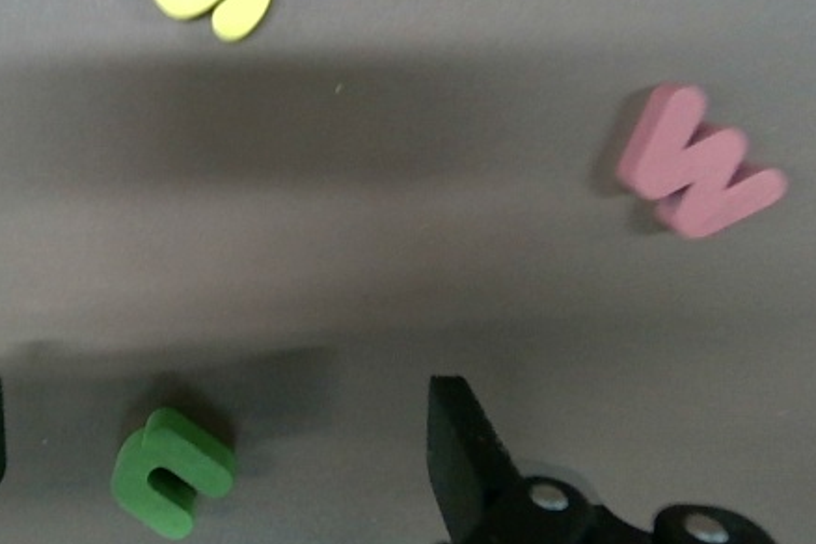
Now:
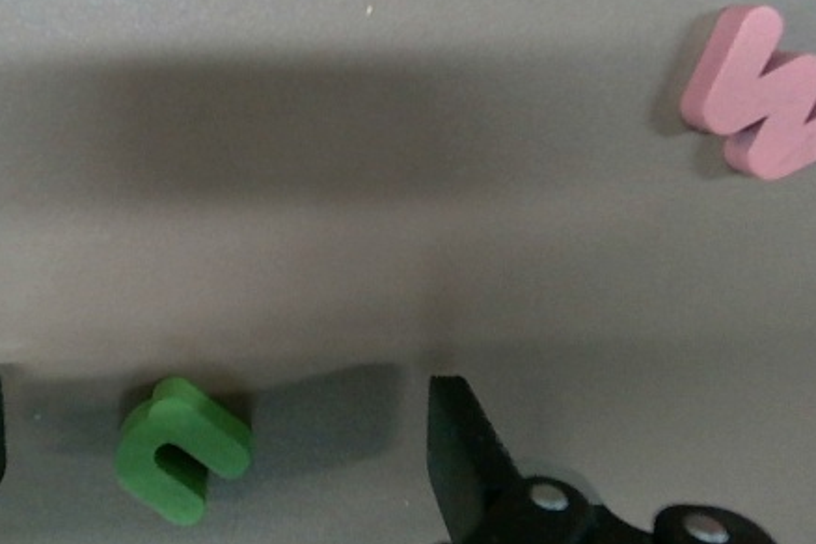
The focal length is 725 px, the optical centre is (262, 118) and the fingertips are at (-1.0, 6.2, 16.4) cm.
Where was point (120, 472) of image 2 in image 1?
[116, 491]
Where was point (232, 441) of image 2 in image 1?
[217, 466]
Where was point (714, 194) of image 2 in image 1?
[648, 246]
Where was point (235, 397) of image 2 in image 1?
[221, 415]
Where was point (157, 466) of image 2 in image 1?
[150, 487]
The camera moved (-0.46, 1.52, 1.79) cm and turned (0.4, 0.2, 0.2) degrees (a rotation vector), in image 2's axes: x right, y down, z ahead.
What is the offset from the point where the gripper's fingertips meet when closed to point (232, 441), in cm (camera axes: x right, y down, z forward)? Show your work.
Match in image 1: (217, 466)
Lens distortion: small
Corrected for the turn = (217, 466) rotated by (-0.4, -0.2, -0.2) degrees = (216, 472)
Shift in y = 472 - 441 = 31 px
Pixels from centre = 472 - 118 = 354 px
Depth = (focal length * move down - pixels from centre * move ahead) / shift = (725 * 1.52 - 354 * 1.79) / 31 = (1102 - 633.66) / 31 = 468.34 / 31 = 15.1 cm
Right of the camera = (x - centre x) * depth / focal length = (232 - 262) * 15.1 / 725 = -0.6 cm
Down from the camera = (y - centre y) * depth / focal length = (441 - 118) * 15.1 / 725 = 6.7 cm
Offset = (right, down, depth) - fingertips = (-0.6, 6.7, 15.1) - (-1.0, 6.2, 16.4) = (0.4, 0.5, -1.3) cm
Between the fingers? yes
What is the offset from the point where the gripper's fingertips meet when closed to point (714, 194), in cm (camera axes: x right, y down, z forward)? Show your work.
Match in image 1: (648, 246)
Lens distortion: small
Corrected for the turn = (648, 246) rotated by (-0.4, -0.2, -0.2) degrees = (646, 250)
Shift in x = 646 - 714 = -68 px
Pixels from centre = 646 - 262 = 384 px
Depth = (focal length * move right - pixels from centre * move ahead) / shift = (725 * (-0.46) - 384 * 1.79) / (-68) = (-333.5 - 687.36) / (-68) = -1020.86 / (-68) = 15.0 cm
Right of the camera ≈ 9.5 cm
Down from the camera ≈ 1.6 cm
Offset = (right, down, depth) - fingertips = (9.5, 1.6, 15.0) - (-1.0, 6.2, 16.4) = (10.5, -4.6, -1.4) cm
Between the fingers? no
